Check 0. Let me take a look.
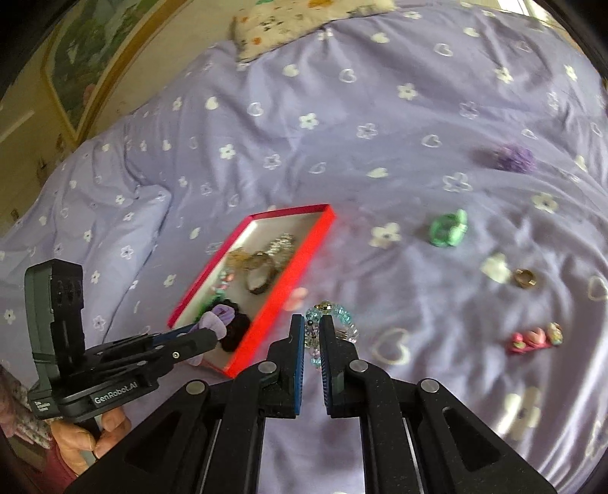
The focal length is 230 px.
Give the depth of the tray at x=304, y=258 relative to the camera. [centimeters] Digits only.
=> 31.8
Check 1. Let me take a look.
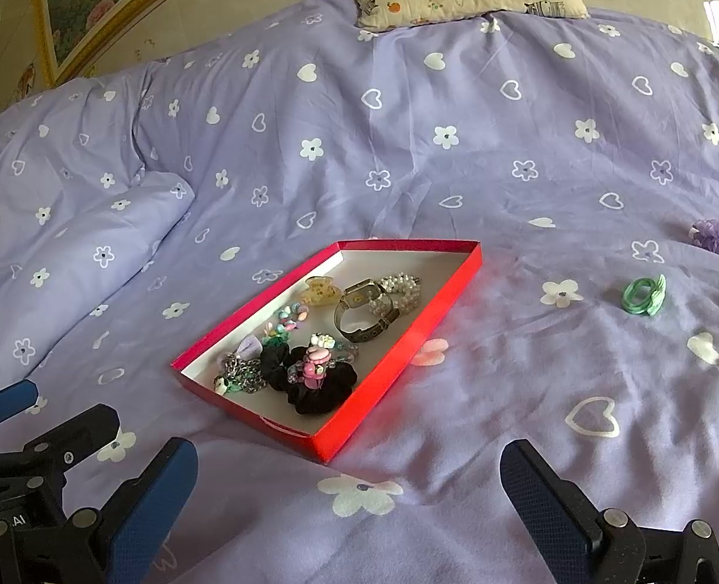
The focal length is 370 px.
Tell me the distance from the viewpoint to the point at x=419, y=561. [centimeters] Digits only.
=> 12.0
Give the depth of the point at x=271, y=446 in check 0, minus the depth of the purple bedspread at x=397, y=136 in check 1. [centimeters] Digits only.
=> -43.0
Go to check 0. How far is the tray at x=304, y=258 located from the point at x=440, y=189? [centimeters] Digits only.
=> 22.4
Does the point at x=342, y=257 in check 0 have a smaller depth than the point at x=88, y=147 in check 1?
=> Yes.
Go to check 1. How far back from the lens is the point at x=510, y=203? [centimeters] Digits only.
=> 47.8
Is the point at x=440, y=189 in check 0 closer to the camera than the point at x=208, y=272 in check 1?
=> Yes.
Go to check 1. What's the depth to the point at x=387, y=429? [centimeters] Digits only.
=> 22.0
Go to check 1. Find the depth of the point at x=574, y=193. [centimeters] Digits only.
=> 46.1
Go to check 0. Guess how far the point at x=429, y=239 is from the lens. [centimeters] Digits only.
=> 24.9
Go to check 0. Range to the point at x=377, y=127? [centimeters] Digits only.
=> 43.9
